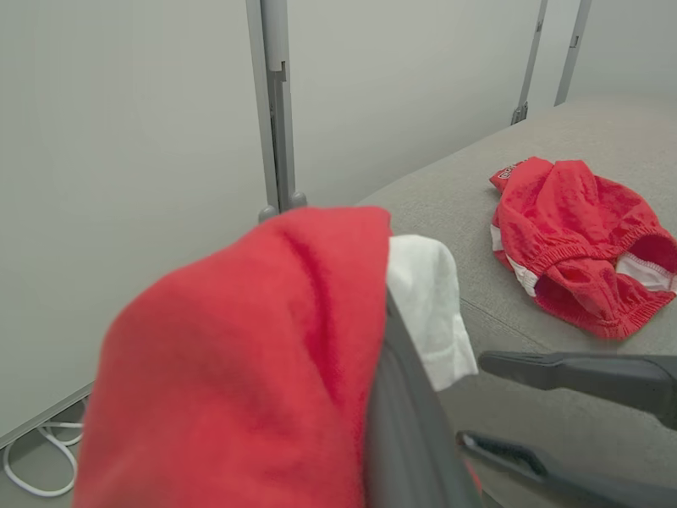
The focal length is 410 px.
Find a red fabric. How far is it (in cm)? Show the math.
Location: (573, 219)
Endpoints: (514, 165), (649, 318)
Apparent size = sqrt((649 - 514)**2 + (318 - 165)**2) = 204 px
Physical size ~ 21.2 cm
Depth = focal length * physical size / apparent size = 410 * 21.2 / 204 = 42.6 cm
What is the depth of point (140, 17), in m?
0.52
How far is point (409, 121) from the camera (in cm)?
102.9
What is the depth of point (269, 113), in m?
0.72
